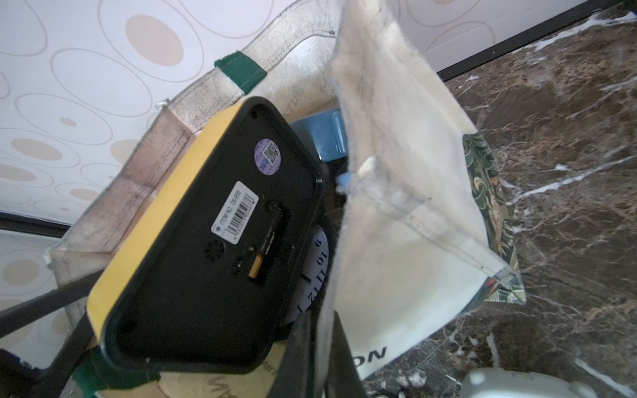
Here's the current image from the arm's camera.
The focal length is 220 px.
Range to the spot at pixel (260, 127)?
143 mm
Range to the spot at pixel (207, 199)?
117 mm
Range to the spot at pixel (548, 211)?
215 mm
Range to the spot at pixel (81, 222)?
166 mm
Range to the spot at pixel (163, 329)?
104 mm
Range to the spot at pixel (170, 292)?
106 mm
